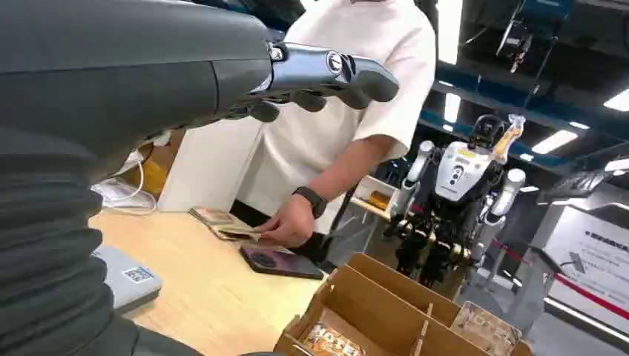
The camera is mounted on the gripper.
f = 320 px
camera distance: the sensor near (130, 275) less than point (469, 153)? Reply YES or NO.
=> YES
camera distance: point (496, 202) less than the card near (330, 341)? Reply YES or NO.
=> NO
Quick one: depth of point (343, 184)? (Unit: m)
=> 0.66
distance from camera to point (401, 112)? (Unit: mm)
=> 662
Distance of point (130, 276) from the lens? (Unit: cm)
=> 31
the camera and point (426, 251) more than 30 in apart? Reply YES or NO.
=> YES
